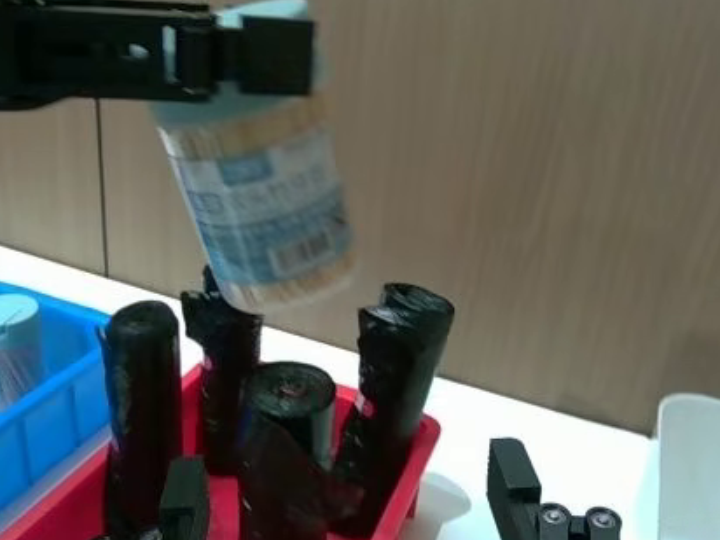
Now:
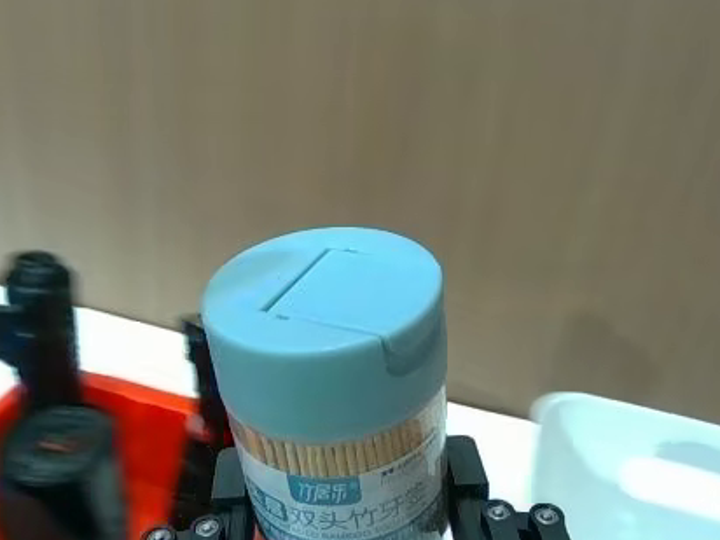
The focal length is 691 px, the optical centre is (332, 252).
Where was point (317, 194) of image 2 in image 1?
[449, 216]
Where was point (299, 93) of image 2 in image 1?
[439, 126]
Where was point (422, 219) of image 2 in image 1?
[545, 240]
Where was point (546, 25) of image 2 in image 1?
[668, 69]
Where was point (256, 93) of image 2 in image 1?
[399, 126]
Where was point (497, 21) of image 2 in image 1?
[622, 65]
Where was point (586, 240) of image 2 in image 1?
[700, 262]
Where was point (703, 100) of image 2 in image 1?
out of view
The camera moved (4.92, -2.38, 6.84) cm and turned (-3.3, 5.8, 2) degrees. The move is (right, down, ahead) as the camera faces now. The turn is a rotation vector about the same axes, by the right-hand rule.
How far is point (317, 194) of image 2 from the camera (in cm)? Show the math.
Same point in image 1: (449, 216)
Lens distortion: small
Without the rotation = (449, 216) rotated by (3.3, -5.8, -2) degrees = (376, 174)
Disparity in x = 376 - 317 = 59 px
Pixels from centre = 376 - 332 = 44 px
Depth = (focal length · move right - pixels from centre · move ahead) / disparity = (691 · 4.92 - 44 · 6.84) / 59 = (3399.72 - 300.96) / 59 = 3098.76 / 59 = 52.5 cm
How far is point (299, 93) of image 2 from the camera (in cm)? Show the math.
Same point in image 1: (439, 126)
Lens distortion: small
Without the rotation = (439, 126) rotated by (3.3, -5.8, -2) degrees = (364, 83)
Disparity in x = 364 - 299 = 65 px
Pixels from centre = 364 - 332 = 32 px
Depth = (focal length · move right - pixels from centre · move ahead) / disparity = (691 · 4.92 - 32 · 6.84) / 65 = (3399.72 - 218.88) / 65 = 3180.84 / 65 = 48.9 cm
